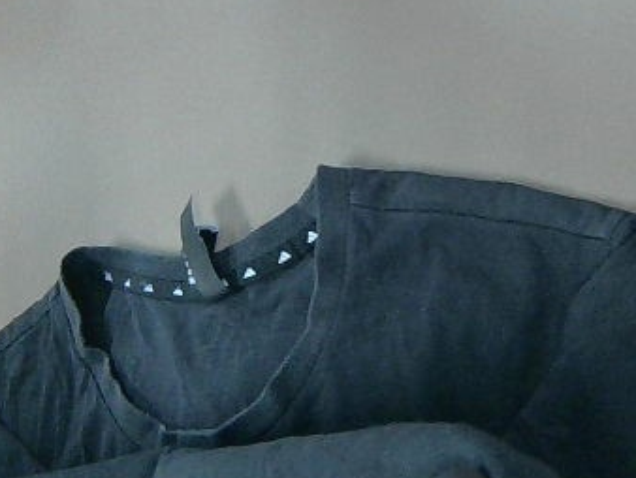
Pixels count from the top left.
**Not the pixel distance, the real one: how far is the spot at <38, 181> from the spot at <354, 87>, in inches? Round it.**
10 in

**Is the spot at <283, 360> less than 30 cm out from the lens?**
nope

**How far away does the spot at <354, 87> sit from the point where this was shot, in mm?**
403 mm

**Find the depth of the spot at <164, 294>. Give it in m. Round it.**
0.46 m

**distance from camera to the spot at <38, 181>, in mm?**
574 mm

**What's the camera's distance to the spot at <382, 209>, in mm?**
373 mm

